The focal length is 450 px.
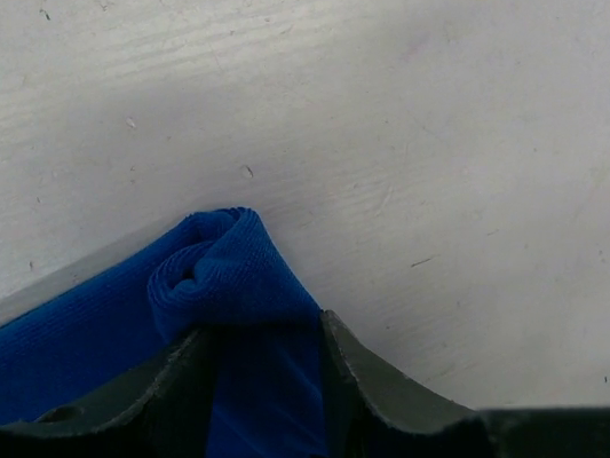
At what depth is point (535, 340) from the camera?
0.22m

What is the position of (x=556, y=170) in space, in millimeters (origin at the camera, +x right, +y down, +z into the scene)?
(109, -26, 196)

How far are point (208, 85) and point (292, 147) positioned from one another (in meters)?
0.04

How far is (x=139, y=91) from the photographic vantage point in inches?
5.57

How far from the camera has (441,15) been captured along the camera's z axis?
164mm

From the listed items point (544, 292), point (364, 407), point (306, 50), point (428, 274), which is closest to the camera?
point (364, 407)

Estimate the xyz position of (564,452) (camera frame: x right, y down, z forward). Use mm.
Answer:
(19, 16, 32)

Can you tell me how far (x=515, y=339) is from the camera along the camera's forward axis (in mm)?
214

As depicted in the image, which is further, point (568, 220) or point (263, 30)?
point (568, 220)

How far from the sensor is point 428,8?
16.2cm

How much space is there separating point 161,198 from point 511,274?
0.15m

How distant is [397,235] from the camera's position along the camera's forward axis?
18.1 cm

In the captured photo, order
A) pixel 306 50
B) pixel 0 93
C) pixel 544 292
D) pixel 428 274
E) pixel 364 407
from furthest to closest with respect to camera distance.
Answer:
pixel 544 292 → pixel 428 274 → pixel 306 50 → pixel 0 93 → pixel 364 407

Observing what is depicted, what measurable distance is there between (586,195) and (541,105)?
0.05m

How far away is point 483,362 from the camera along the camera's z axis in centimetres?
21.2

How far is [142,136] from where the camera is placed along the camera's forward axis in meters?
0.14

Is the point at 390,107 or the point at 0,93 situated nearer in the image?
the point at 0,93

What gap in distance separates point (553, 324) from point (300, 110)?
0.16 meters

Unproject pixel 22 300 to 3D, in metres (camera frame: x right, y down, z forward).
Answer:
(-0.096, 0.024, 0.147)

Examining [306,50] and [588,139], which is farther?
[588,139]

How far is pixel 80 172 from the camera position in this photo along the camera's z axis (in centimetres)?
14.2

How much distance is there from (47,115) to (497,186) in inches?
6.68

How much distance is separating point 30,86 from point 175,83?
0.04 m
